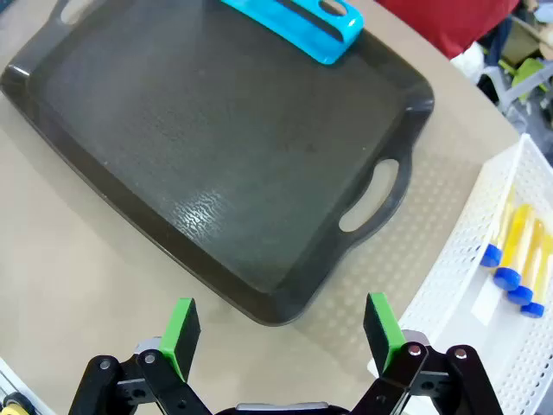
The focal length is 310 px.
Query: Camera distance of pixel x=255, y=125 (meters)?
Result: 0.27
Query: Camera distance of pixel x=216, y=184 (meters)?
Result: 0.26
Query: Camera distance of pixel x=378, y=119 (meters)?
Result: 0.29
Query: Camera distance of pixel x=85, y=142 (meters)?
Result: 0.25
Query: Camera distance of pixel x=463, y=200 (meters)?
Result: 0.30
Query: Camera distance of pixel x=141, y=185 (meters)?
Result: 0.25
